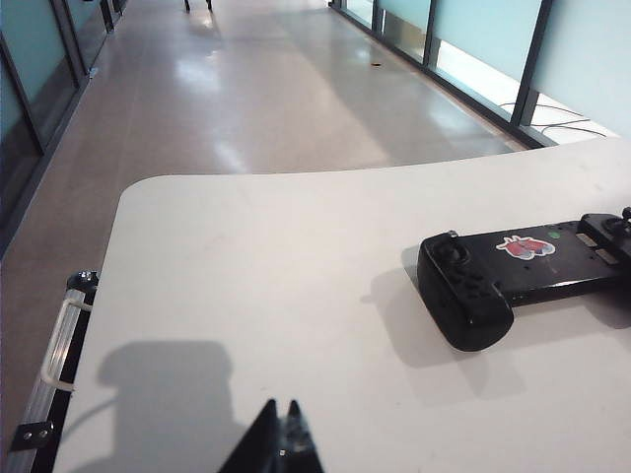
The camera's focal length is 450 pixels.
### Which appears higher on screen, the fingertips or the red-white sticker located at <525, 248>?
The red-white sticker located at <525, 248> is higher in the camera image.

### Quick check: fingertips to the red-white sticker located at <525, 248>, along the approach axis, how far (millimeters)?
The red-white sticker located at <525, 248> is 287 millimeters ahead.

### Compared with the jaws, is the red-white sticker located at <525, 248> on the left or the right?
Right, I think.

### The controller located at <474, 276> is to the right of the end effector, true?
yes

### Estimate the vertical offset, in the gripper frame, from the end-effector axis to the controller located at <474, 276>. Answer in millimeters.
The up/down offset of the controller located at <474, 276> from the tool axis, in the gripper frame, is 121 millimeters down.

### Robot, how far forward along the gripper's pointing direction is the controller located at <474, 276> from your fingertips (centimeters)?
It's 23.4 centimeters.

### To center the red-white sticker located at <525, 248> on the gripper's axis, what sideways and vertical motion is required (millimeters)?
In the end effector's frame, pointing the fingers straight at the red-white sticker located at <525, 248> calls for a shift of 188 millimeters to the right and 126 millimeters down.

